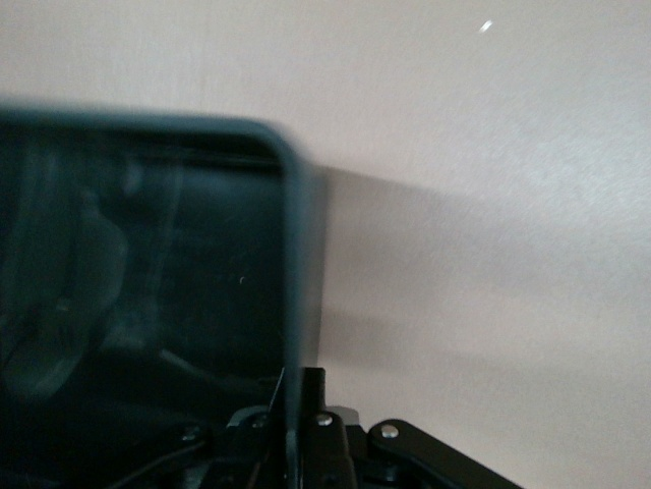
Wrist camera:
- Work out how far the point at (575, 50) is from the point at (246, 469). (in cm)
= 20.3
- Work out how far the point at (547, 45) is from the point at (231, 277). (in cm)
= 18.5
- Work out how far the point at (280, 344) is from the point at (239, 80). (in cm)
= 13.7
